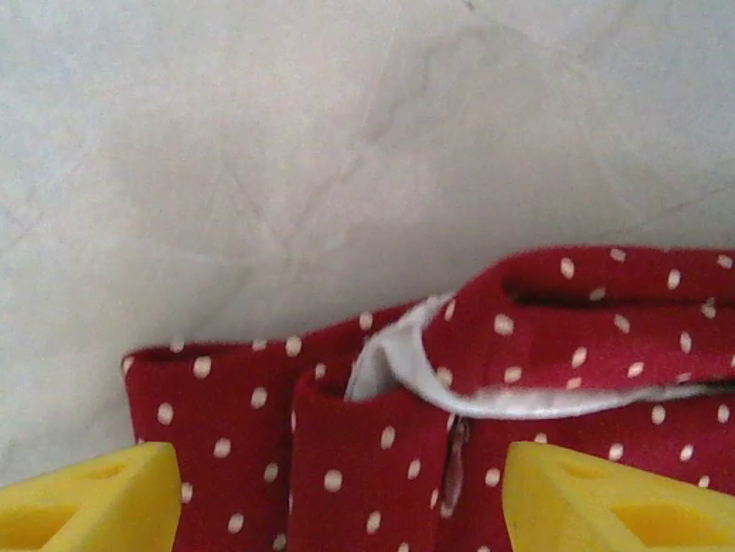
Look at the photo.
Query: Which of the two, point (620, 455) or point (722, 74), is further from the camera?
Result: point (722, 74)
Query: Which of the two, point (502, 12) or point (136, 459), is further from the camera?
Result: point (502, 12)
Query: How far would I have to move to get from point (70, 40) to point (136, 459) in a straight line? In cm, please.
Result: 7.9 cm
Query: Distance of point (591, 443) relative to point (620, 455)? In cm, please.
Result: 0.7 cm
